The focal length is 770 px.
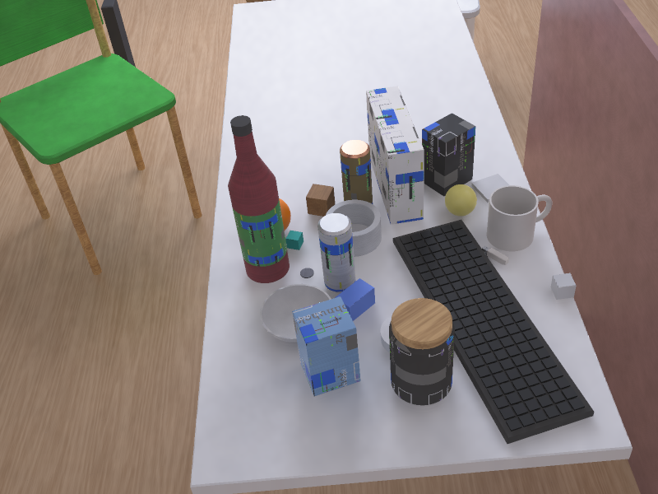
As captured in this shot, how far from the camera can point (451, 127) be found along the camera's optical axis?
1384 millimetres

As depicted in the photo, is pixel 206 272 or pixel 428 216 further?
pixel 206 272

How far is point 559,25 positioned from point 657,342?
2.945ft

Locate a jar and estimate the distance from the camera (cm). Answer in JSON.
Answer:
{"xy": [421, 351], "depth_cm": 101.5}

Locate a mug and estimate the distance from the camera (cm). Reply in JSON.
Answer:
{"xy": [514, 226], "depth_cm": 127.5}

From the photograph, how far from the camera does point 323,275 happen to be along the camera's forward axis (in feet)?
4.166

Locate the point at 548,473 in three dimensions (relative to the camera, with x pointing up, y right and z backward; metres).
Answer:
(-0.530, 0.512, -1.798)

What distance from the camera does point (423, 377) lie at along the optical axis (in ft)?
3.437

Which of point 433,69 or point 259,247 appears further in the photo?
point 433,69

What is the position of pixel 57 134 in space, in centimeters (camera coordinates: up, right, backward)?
(31.9, -77.1, -218.2)

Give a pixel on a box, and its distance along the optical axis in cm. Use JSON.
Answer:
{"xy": [396, 155], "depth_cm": 128.4}

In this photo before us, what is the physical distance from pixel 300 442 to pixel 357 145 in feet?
1.754

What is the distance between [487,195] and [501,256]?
16.8cm

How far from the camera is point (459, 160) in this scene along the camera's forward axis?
140.3 cm

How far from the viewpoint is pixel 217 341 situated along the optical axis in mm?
1217

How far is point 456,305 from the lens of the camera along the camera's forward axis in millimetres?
1211

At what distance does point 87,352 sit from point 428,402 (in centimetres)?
137.6

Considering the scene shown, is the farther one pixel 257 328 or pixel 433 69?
pixel 433 69

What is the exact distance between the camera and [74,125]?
7.251 feet

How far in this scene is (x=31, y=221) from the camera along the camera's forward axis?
2639 mm

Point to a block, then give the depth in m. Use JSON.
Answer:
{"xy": [358, 298], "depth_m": 1.210}
